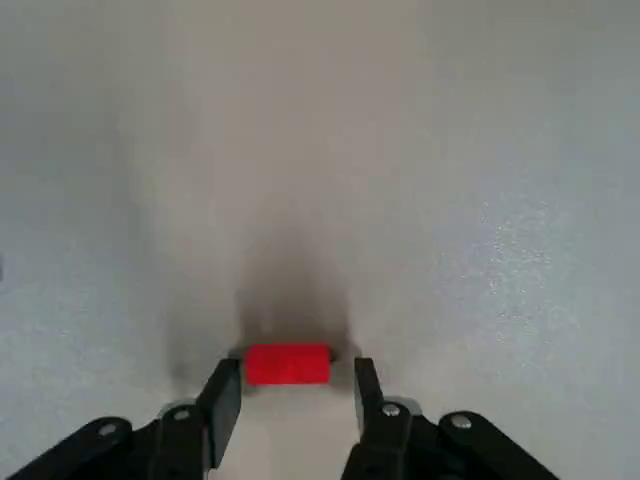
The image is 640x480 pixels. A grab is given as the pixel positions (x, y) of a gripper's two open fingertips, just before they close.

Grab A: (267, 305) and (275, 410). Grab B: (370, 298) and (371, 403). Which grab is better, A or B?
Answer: A

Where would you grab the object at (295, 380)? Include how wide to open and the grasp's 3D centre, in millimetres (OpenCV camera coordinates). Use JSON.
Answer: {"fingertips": [[287, 319], [289, 396]], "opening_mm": 33, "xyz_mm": [-13, 47, 157]}

